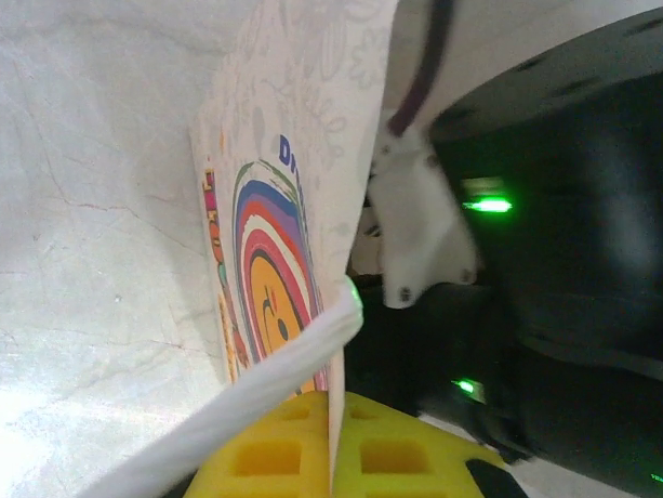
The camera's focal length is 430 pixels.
> For my depth test, please say which of the spot at pixel x=31, y=59 and the spot at pixel x=376, y=80 is the farther object.
the spot at pixel x=31, y=59
> From where this photo was taken, how far away is the spot at pixel x=295, y=115 (cm)?
10.1 cm
> What's the z-distance of the spot at pixel x=225, y=21 from the camera (cm)?
29.8 cm
> At what distance from the camera does the spot at pixel x=488, y=102 appear (cm)?
10.1 cm
> Can you tell how far the spot at pixel x=127, y=177 is from the camera (cm)?
27.7 cm
> Depth of the spot at pixel x=440, y=208 from the viewer (cm)?
18.3 cm
> How far do you reckon the spot at pixel x=376, y=80 is from the spot at pixel x=440, y=208 (cm)?
12.0 cm
